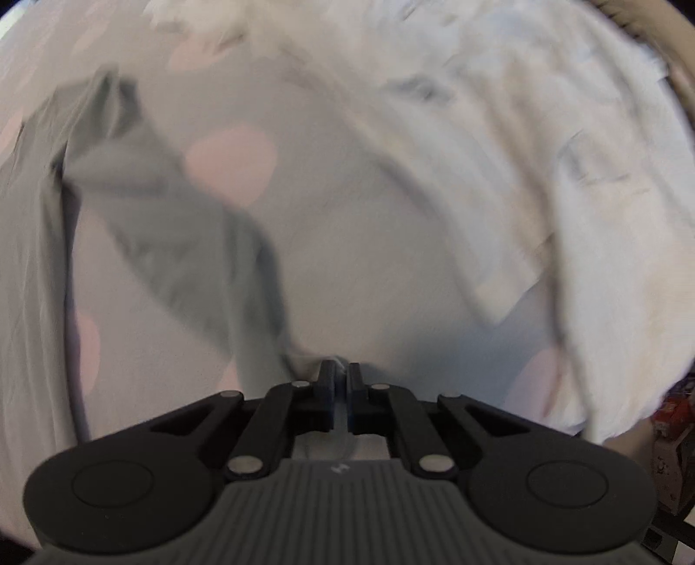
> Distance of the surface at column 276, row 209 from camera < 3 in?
no
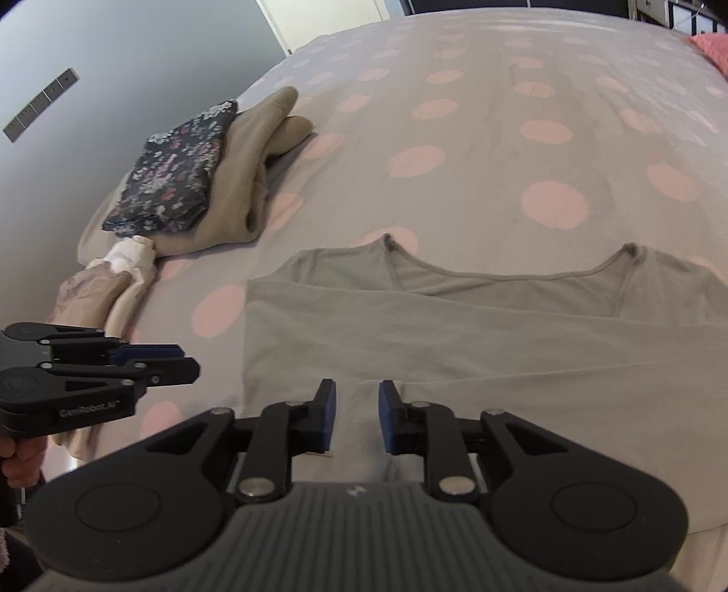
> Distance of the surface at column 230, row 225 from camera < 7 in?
no
